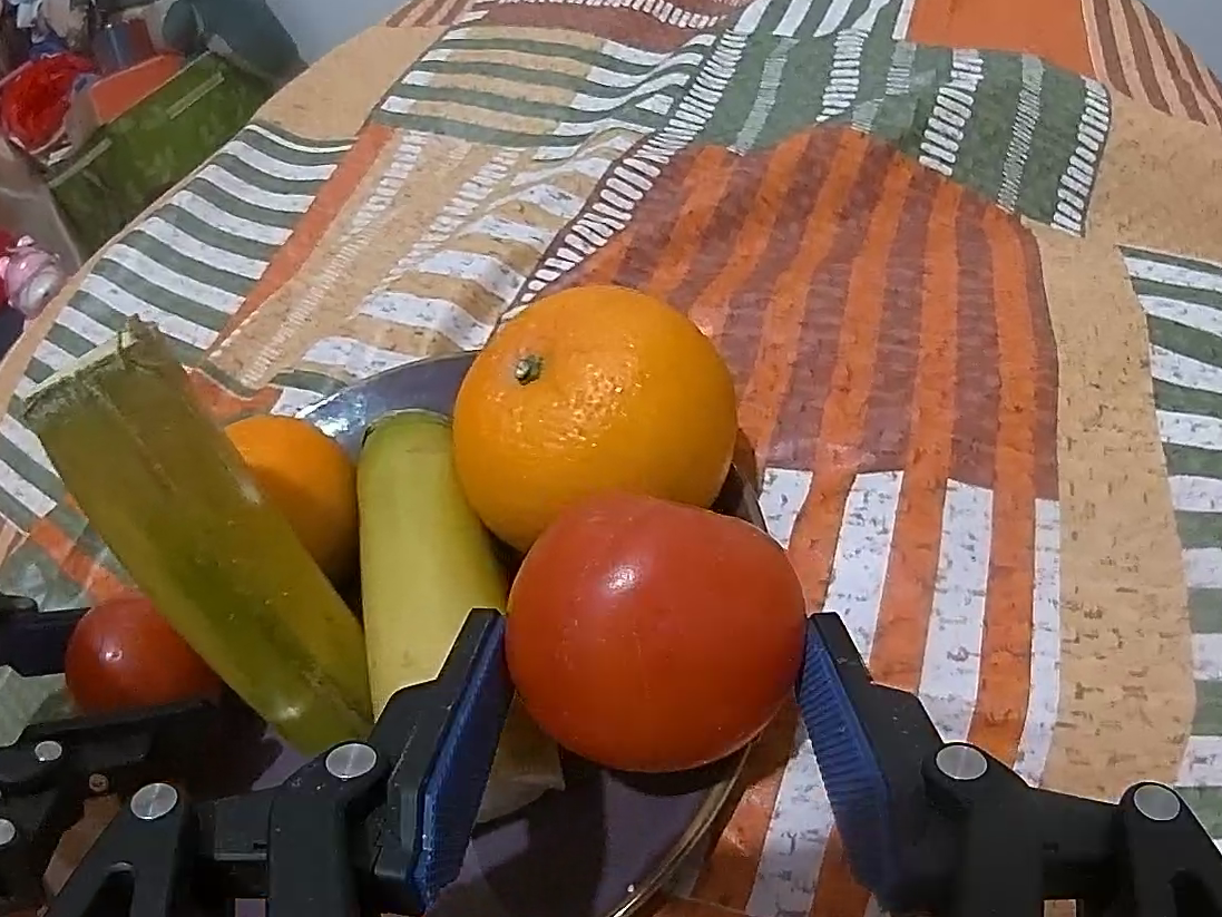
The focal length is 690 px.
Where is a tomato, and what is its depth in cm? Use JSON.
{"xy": [653, 617], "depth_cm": 10.1}
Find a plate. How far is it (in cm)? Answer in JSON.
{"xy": [554, 878], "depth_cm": 11.6}
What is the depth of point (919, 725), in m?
0.09
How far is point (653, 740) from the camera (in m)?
0.10
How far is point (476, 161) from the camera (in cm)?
34.4
